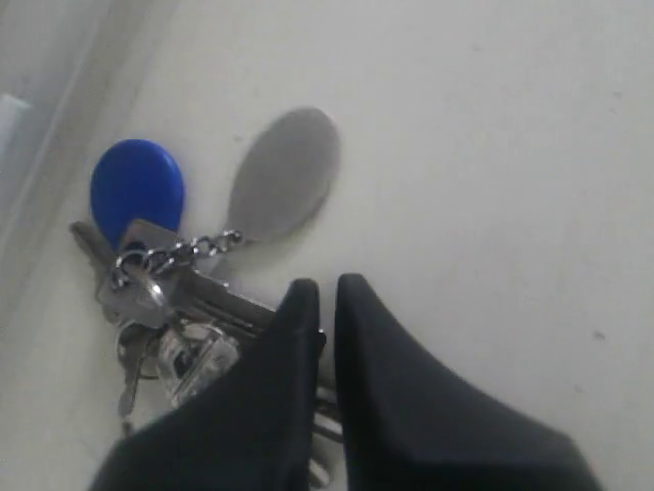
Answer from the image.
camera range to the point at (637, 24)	11.9 cm
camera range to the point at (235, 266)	14.1 cm
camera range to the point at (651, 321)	11.0 cm
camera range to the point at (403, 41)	13.4 cm
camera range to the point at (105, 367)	15.0 cm
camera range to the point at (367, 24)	13.7 cm
